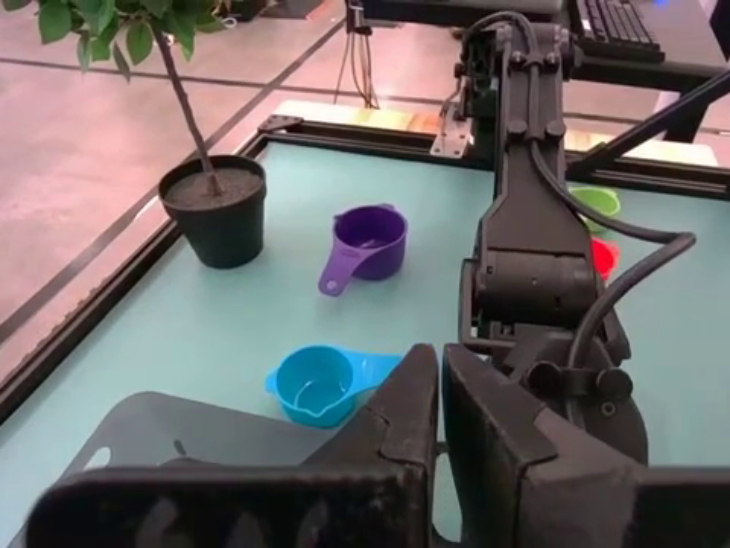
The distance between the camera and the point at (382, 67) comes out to 325.5 cm.
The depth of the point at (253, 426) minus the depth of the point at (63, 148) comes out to -236.1 cm.
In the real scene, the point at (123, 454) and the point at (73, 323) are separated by 20.6 cm, point to point.
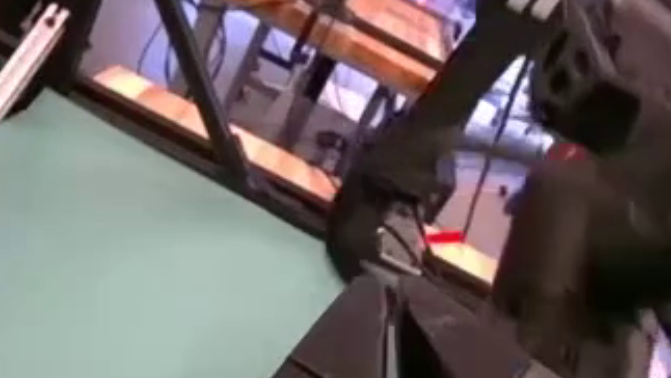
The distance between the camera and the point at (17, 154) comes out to 60.4 cm.
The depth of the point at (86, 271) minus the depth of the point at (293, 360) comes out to 44.6 cm.
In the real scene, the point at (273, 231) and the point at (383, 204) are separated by 12.0 cm, point to point.
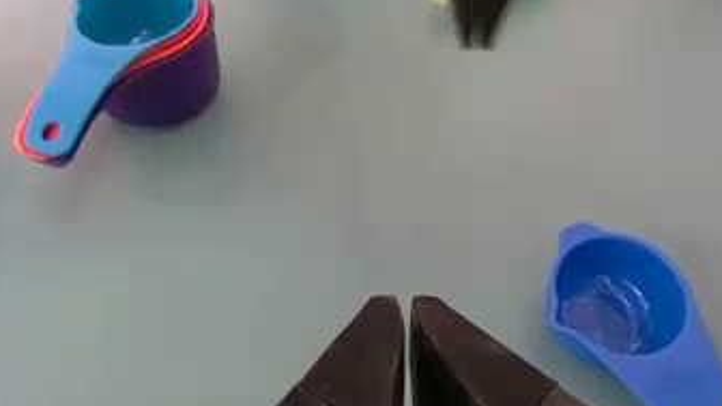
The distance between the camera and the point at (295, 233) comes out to 36.3 cm.
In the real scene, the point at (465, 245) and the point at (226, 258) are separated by 12.2 cm, point to point.
